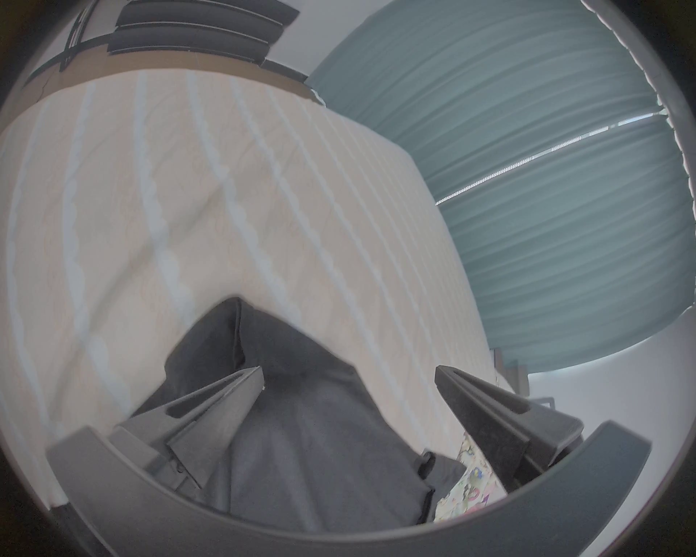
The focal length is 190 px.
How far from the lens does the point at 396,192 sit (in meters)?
0.50

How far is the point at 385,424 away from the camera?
0.21 metres

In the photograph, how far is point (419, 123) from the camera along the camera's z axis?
1.02m

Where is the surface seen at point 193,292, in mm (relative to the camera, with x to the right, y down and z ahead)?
(-117, 10, 119)

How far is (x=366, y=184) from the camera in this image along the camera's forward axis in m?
0.37

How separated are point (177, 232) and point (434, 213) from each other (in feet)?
2.98

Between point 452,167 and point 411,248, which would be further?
point 452,167

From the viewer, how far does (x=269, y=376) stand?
134 millimetres

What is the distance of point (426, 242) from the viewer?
546mm

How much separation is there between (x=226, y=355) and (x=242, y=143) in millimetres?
239

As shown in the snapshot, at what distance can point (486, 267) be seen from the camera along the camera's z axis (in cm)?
114.8

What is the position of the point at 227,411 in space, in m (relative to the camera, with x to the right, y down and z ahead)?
(-0.047, 0.052, 0.057)

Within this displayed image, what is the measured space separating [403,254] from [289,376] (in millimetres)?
323

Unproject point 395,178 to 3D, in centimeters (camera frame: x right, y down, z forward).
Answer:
(15.1, -31.1, 53.8)

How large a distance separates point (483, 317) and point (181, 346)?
1719 mm

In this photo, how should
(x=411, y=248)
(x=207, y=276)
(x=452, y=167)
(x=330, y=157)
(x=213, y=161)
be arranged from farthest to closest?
1. (x=452, y=167)
2. (x=411, y=248)
3. (x=330, y=157)
4. (x=213, y=161)
5. (x=207, y=276)

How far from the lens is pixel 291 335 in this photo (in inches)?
6.33

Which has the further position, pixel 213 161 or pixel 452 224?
pixel 452 224

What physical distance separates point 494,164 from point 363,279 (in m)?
1.29

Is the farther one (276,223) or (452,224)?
(452,224)

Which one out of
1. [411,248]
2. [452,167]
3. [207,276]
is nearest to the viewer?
[207,276]

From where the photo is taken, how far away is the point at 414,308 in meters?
0.35

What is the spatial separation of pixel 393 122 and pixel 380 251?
4.512 feet
